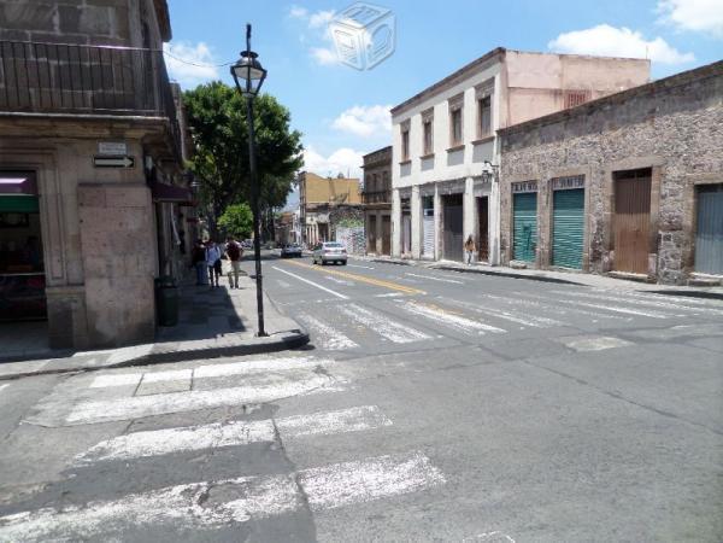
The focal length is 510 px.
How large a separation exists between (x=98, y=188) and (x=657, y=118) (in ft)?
52.0

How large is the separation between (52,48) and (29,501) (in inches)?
288

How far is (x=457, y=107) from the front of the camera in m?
28.2

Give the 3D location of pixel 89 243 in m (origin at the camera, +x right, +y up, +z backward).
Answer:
(-4.41, 0.46, -8.27)

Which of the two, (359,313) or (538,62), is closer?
(359,313)

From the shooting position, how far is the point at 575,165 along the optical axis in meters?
19.5

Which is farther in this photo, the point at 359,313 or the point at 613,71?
the point at 613,71

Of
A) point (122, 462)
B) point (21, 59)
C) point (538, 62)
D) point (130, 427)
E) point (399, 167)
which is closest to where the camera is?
point (122, 462)

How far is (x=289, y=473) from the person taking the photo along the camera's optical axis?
156 inches

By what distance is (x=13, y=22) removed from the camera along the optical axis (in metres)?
8.12

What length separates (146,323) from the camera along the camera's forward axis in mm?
8648

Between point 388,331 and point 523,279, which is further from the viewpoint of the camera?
point 523,279

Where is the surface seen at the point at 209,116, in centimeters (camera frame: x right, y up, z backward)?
(-1097, 1114, -3662)

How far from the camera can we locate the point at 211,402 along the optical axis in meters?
5.73

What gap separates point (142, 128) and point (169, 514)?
6543mm

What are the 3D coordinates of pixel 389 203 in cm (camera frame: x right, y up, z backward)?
(225, 541, -4047)

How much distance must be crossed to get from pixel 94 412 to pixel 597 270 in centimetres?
1771

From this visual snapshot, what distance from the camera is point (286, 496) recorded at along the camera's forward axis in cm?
361

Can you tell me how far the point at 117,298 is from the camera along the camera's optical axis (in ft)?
27.9

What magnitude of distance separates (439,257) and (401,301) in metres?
18.8

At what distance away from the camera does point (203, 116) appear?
36.7 metres

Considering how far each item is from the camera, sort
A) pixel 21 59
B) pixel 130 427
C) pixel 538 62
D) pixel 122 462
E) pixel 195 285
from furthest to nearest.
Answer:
pixel 538 62 → pixel 195 285 → pixel 21 59 → pixel 130 427 → pixel 122 462

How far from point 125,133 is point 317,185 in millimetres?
59516
